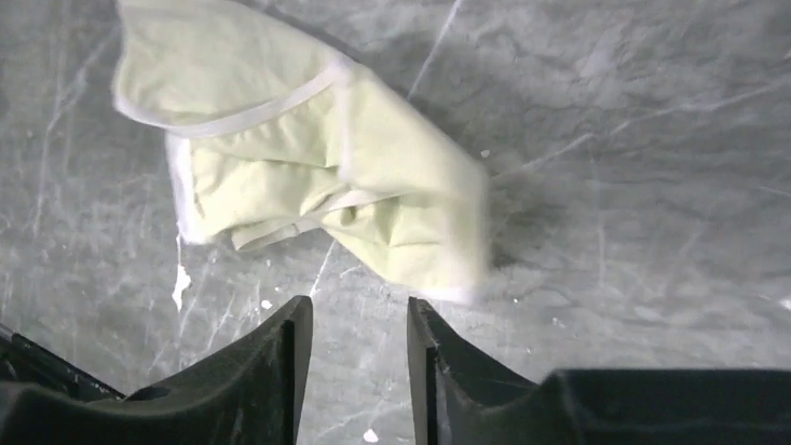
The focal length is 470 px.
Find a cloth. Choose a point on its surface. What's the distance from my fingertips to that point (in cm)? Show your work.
Where the fingertips would meet: at (360, 306), depth ≈ 14.9 cm
Cloth: at (304, 151), depth ≈ 23.8 cm
Ahead = object depth − fingertip depth = 23.8 − 14.9 = 8.9 cm
Right of the fingertips ≈ -3.2 cm
Down from the fingertips ≈ -6.7 cm
Straight-line distance = √(ahead² + right² + down²) = √(8.9² + (-3.2)² + (-6.7)²) = 11.6 cm
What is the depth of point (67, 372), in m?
0.447
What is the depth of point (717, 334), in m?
0.192
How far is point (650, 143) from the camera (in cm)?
19.1
